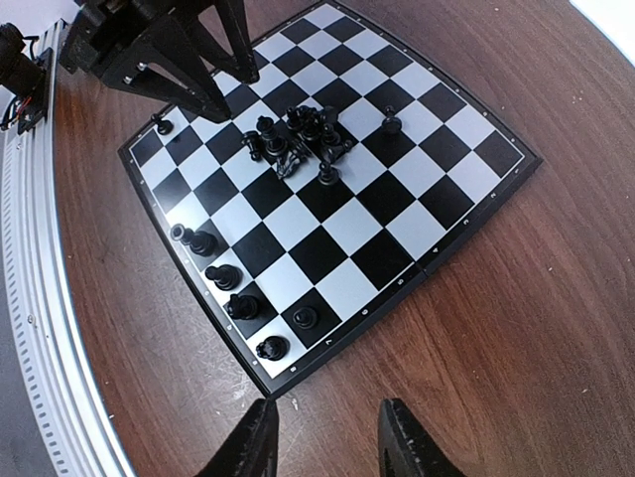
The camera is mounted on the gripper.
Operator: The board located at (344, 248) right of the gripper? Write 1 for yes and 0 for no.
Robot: 1
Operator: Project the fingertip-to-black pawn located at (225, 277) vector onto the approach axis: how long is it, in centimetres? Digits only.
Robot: 14.0
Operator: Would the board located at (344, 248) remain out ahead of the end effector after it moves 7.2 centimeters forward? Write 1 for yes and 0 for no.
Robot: 1
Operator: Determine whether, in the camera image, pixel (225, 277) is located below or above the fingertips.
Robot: above
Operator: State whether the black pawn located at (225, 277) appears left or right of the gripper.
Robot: left
